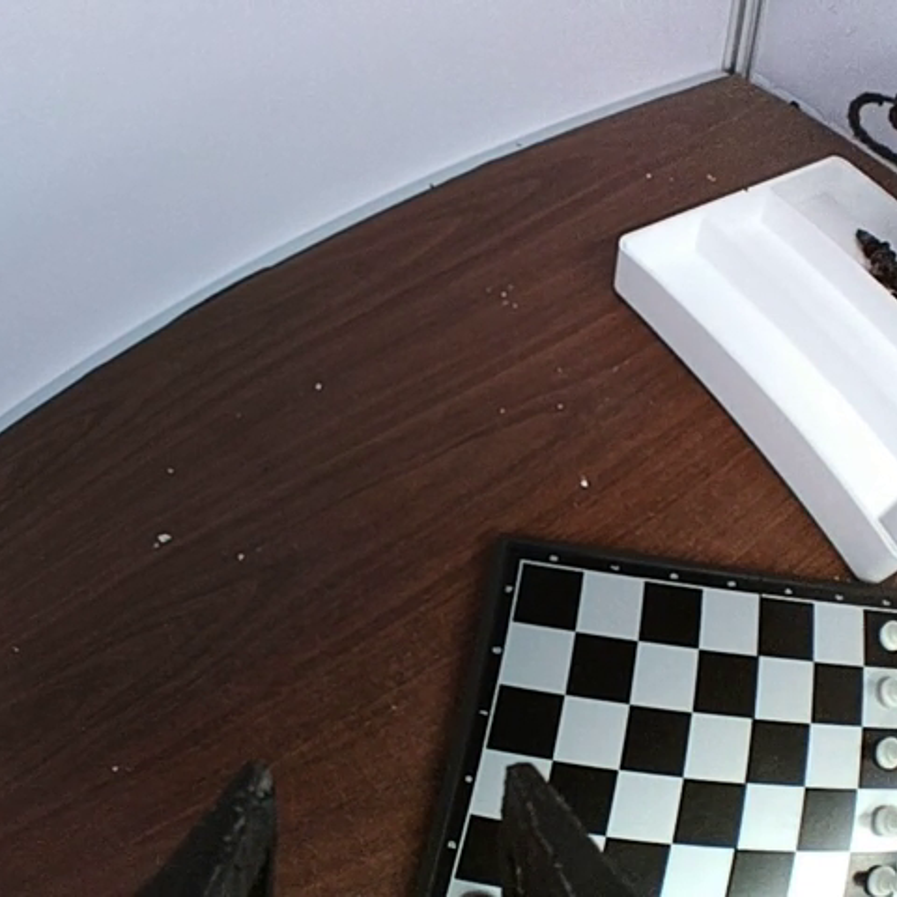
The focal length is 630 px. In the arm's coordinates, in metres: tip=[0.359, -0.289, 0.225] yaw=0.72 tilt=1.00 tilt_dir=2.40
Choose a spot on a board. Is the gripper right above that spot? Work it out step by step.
Board: at (696, 705)
Spot straight below the gripper: (459, 810)
Offset right in the picture ≈ 0.115 m
Offset up in the picture ≈ 0.039 m
Picture right, in the arm's axes = (cos(yaw), sin(yaw)) = (cos(0.72), sin(0.72)) = (0.752, 0.659)
Picture up, in the arm's axes = (-sin(yaw), cos(yaw)) = (-0.659, 0.752)
Move = offset right × picture right + offset up × picture up = 0.115 × (0.752, 0.659) + 0.039 × (-0.659, 0.752) = (0.061, 0.105) m
Target = tip + move = (0.359, -0.289) + (0.061, 0.105) = (0.420, -0.184) m
Length of the move = √(0.061² + 0.105²) = 0.121 m
Lined up (within 0.02 m)? 0.121 ≥ 0.02, so no
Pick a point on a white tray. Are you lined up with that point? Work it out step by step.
White tray: at (838, 378)
Spot straight below the gripper: (459, 810)
Offset right in the picture ≈ 0.270 m
Offset up in the picture ≈ 0.229 m
Picture right, in the arm's axes = (cos(yaw), sin(yaw)) = (cos(0.72), sin(0.72)) = (0.752, 0.659)
Picture up, in the arm's axes = (-sin(yaw), cos(yaw)) = (-0.659, 0.752)
Move = offset right × picture right + offset up × picture up = 0.270 × (0.752, 0.659) + 0.229 × (-0.659, 0.752) = (0.052, 0.350) m
Target = tip + move = (0.359, -0.289) + (0.052, 0.350) = (0.411, 0.061) m
Length of the move = √(0.052² + 0.350²) = 0.354 m
Lined up (within 0.02 m)? 0.354 ≥ 0.02, so no
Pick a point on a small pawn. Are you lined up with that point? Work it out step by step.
Small pawn: at (896, 634)
Spot straight below the gripper: (459, 810)
Offset right in the picture ≈ 0.237 m
Offset up in the picture ≈ 0.054 m
Picture right, in the arm's axes = (cos(yaw), sin(yaw)) = (cos(0.72), sin(0.72)) = (0.752, 0.659)
Picture up, in the arm's axes = (-sin(yaw), cos(yaw)) = (-0.659, 0.752)
Move = offset right × picture right + offset up × picture up = 0.237 × (0.752, 0.659) + 0.054 × (-0.659, 0.752) = (0.143, 0.197) m
Target = tip + move = (0.359, -0.289) + (0.143, 0.197) = (0.502, -0.092) m
Length of the move = √(0.143² + 0.197²) = 0.243 m
Lined up (within 0.02 m)? 0.243 ≥ 0.02, so no
